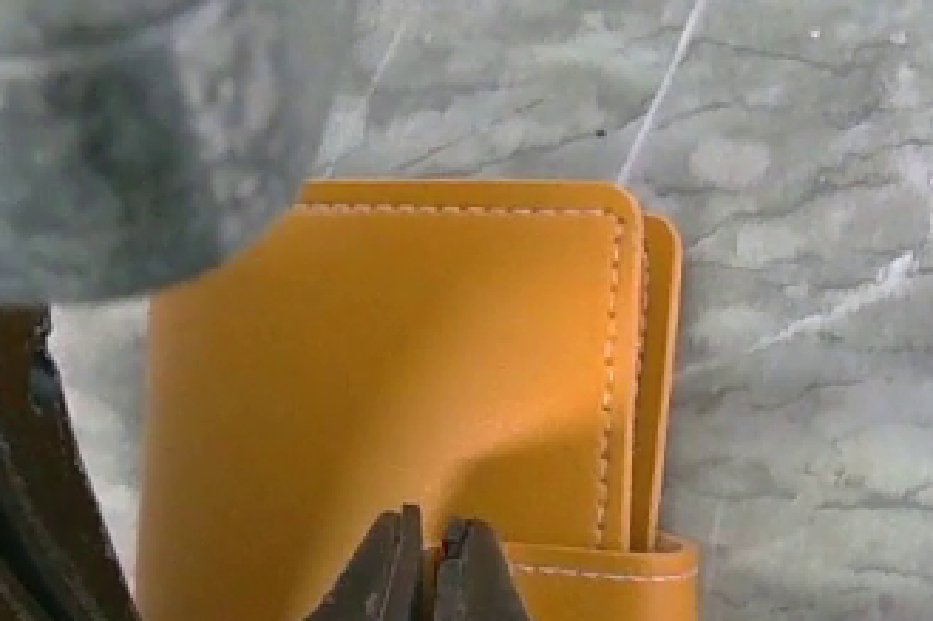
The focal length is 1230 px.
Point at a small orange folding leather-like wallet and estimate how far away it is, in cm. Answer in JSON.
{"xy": [421, 353], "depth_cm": 16.1}
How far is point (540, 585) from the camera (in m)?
0.152
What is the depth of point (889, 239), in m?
0.154
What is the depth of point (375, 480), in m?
0.164
